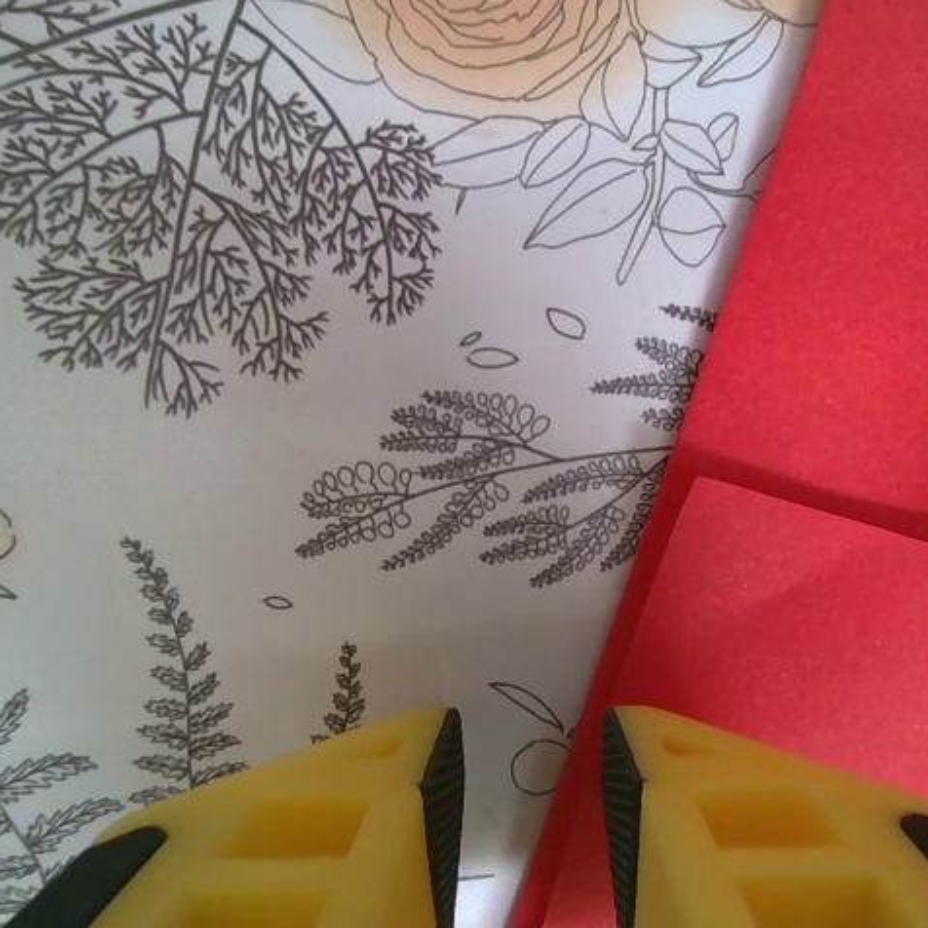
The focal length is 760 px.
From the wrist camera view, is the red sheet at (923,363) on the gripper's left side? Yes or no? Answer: no
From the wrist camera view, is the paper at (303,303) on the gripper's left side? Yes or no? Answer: yes
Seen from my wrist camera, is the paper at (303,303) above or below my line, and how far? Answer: up by 2.0 inches
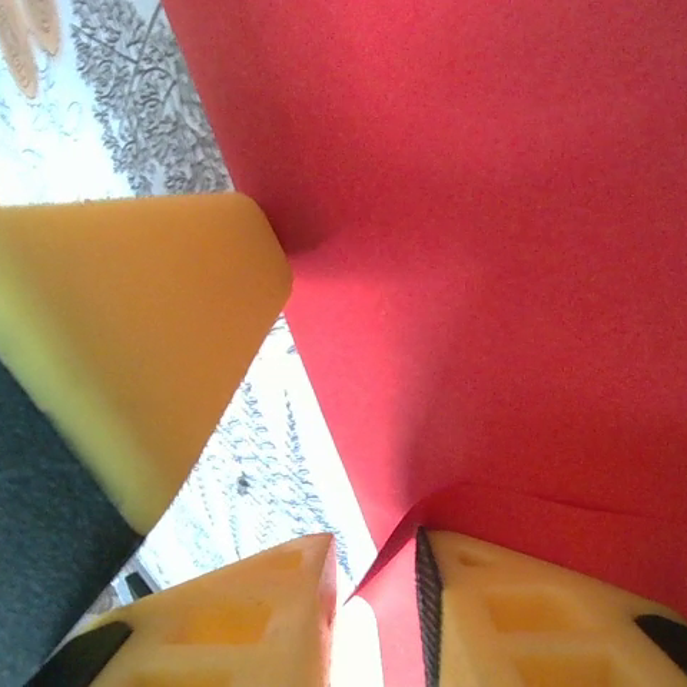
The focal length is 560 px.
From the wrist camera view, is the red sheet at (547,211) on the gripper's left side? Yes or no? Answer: no
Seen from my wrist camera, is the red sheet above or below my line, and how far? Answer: up by 2.4 inches
